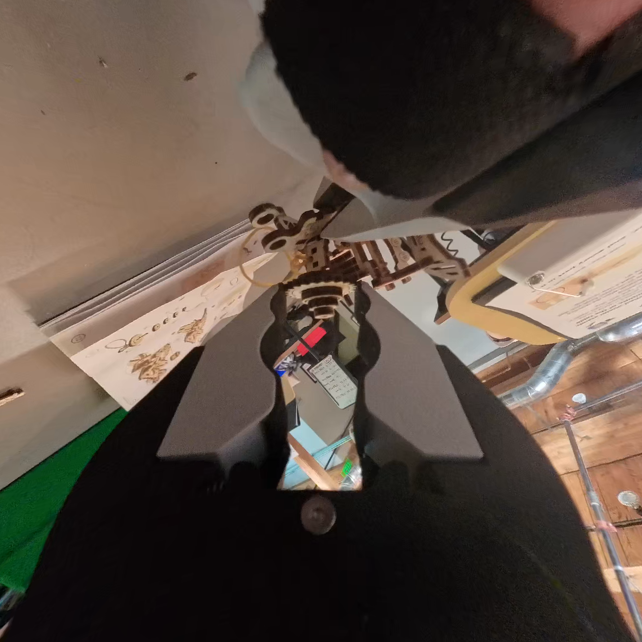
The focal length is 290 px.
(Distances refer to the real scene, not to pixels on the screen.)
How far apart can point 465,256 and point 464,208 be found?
3827mm

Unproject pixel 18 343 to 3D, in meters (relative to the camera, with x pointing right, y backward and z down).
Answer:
(-0.148, -0.143, 0.011)

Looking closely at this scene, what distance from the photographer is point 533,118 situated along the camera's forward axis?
0.123 ft

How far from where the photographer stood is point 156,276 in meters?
0.18

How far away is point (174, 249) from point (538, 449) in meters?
0.20

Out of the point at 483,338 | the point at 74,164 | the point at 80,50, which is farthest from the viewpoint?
the point at 483,338

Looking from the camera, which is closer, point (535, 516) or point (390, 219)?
point (535, 516)

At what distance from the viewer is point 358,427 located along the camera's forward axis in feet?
0.26

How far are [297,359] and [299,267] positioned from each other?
3.00 metres

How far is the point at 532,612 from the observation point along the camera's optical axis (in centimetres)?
4.1

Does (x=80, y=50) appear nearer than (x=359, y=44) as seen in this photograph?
No

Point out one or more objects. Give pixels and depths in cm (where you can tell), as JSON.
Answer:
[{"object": "rubber band", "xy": [256, 267]}, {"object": "model", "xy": [369, 255], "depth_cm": 13.3}]

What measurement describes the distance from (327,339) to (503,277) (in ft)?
9.98

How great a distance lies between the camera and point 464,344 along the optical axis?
179.65 inches

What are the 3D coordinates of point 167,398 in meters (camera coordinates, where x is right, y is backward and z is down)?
(-0.039, -0.075, 0.020)

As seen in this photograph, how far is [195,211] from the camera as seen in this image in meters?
0.17

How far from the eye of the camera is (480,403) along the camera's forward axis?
0.07m

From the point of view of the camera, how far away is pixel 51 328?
14.7cm
